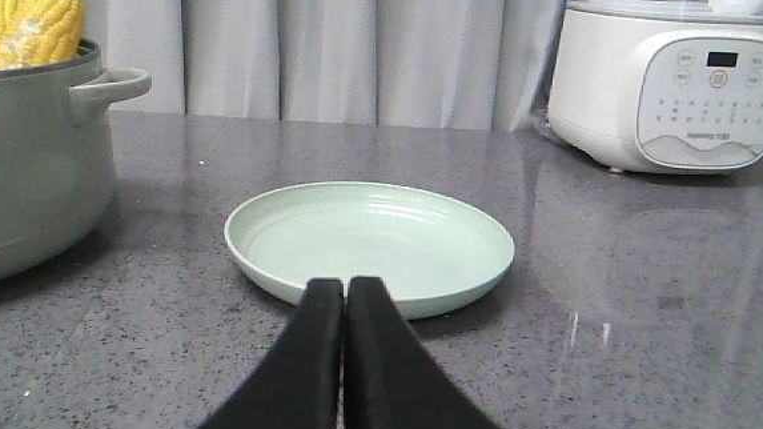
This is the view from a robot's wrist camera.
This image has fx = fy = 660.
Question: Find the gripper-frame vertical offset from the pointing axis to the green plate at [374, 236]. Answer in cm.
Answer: Down 16.1 cm

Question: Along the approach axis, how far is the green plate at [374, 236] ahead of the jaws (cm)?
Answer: 34.1 cm

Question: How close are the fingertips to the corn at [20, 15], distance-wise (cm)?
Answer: 41.4 cm

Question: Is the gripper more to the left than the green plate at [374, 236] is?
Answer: Yes

